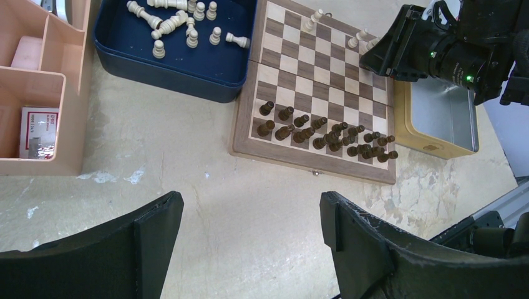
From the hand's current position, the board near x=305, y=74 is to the right.
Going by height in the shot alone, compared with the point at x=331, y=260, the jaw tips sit higher.
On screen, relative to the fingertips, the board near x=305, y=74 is higher.
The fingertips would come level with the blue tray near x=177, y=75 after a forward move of 21 cm.
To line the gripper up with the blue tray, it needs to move 11 cm left.
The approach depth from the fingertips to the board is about 31 cm.
